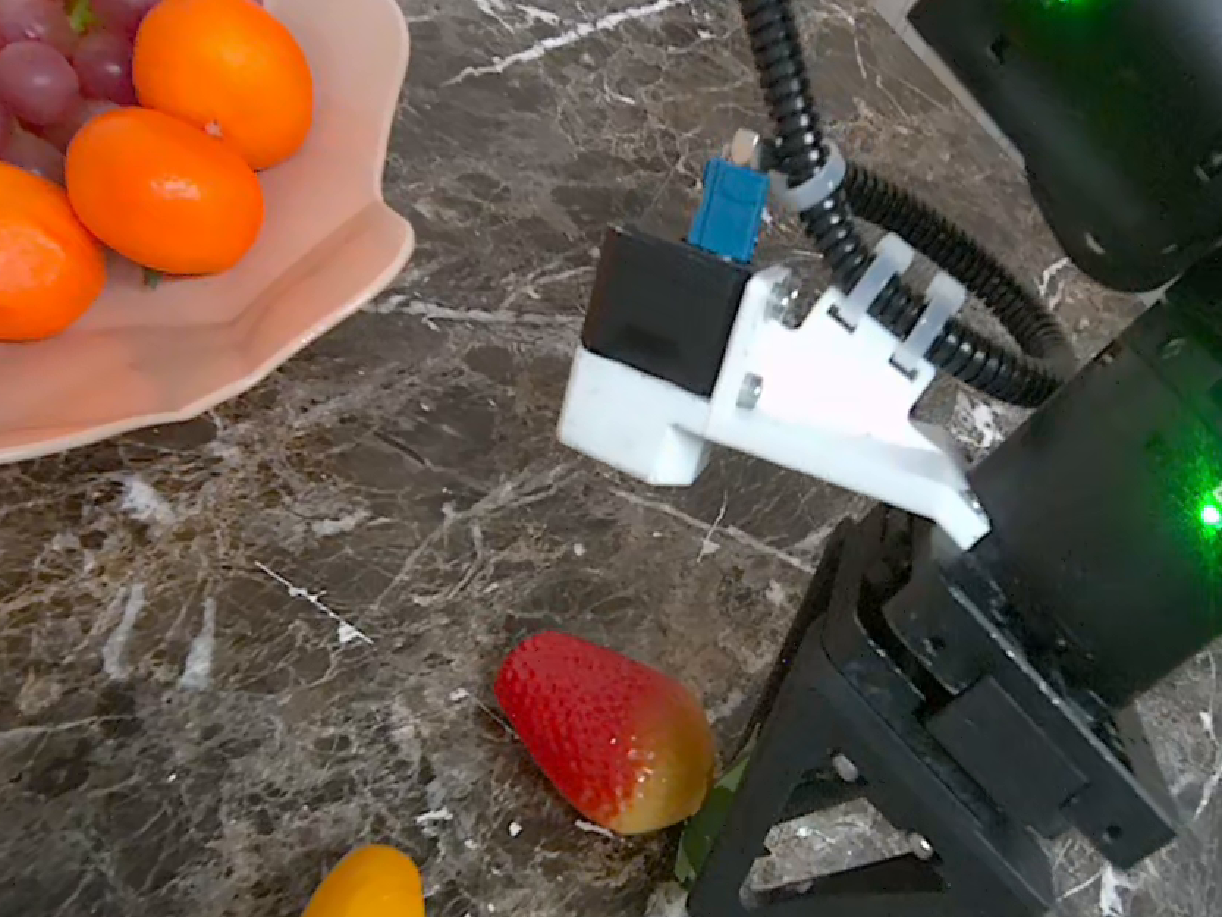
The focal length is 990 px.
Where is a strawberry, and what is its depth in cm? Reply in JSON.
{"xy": [603, 716], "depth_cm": 24.1}
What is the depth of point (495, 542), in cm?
28.9
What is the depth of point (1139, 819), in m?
0.174
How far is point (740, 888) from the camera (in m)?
0.223
